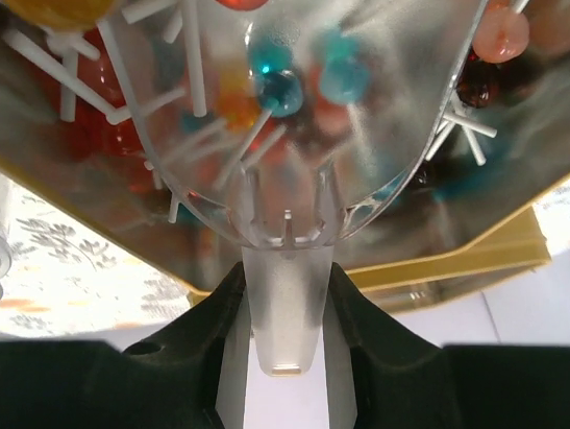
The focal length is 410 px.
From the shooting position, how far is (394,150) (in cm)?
9.5

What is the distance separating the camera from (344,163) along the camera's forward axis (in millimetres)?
102

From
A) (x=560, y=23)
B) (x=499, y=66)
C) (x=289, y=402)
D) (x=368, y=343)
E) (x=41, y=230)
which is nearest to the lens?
(x=368, y=343)

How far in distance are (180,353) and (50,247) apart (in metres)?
0.204

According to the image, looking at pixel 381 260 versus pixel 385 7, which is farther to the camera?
pixel 381 260

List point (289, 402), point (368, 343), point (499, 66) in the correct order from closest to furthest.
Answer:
point (368, 343)
point (499, 66)
point (289, 402)

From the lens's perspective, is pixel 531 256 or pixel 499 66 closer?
pixel 499 66

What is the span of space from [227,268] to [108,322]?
39.0 centimetres

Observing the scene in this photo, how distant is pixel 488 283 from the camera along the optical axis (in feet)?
0.876

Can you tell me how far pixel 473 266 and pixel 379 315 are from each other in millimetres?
118

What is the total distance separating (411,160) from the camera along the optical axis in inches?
3.65

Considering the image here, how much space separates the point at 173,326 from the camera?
0.287 ft

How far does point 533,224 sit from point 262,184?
0.163 meters

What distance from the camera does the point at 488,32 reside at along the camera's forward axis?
0.346 feet

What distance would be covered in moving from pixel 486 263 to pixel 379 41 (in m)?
0.140

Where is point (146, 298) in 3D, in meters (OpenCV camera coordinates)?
(-0.136, 0.082, 0.403)

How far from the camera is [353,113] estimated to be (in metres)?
0.099

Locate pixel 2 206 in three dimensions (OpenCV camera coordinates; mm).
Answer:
(-123, -4, 179)

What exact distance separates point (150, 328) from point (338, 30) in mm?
572

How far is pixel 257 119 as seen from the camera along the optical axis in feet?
0.334

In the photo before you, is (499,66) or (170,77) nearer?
(170,77)

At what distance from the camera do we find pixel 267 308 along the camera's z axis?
122mm

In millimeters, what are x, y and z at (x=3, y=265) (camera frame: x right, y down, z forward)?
(-172, 31, 252)
